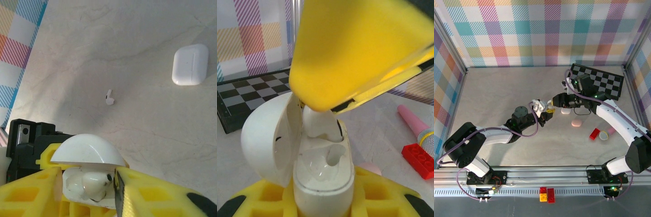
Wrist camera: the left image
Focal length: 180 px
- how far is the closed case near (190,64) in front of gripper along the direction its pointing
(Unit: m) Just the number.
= 0.185
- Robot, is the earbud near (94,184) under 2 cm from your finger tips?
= Yes
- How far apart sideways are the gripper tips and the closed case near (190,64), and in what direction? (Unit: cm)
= right 14.6
